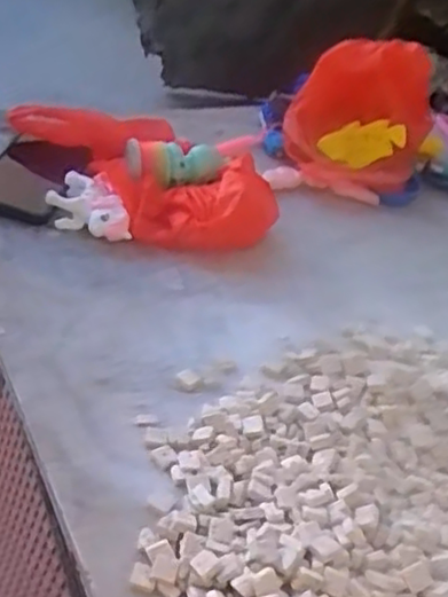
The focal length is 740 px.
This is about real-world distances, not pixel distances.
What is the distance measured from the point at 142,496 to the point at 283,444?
11.8 cm

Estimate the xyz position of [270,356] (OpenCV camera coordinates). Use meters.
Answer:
(0.039, 0.052, 0.649)

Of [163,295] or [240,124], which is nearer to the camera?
[163,295]

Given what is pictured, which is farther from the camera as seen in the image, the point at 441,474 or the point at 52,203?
the point at 52,203

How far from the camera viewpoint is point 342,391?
2.029 ft

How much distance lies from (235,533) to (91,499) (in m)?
0.10

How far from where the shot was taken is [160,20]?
1.65 meters

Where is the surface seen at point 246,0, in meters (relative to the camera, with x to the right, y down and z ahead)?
(0.041, -0.627, 1.677)

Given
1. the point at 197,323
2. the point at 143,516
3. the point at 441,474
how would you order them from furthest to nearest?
the point at 197,323 > the point at 441,474 > the point at 143,516

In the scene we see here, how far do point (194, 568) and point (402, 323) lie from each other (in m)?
0.36

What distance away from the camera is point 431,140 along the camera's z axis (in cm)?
101.2

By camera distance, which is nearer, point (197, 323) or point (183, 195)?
point (197, 323)

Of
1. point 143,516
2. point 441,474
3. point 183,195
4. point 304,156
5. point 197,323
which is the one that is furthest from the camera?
point 304,156

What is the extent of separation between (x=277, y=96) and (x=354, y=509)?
22.58 inches

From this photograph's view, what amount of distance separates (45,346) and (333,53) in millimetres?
492

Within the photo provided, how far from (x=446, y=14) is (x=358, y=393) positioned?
1.09m

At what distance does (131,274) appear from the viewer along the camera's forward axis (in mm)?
696

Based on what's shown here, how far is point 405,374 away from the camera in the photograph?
64.9cm

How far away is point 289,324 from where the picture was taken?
698 millimetres

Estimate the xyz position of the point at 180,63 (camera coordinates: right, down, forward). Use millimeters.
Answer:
(-112, -555, 1851)

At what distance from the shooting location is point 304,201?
2.847ft

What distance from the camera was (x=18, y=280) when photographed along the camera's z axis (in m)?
0.66

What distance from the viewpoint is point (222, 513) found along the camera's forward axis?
1.632 ft
